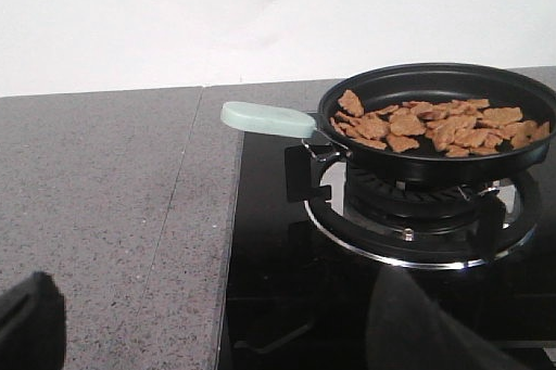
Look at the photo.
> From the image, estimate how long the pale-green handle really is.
2.5 in
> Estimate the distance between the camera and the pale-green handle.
13.1 in
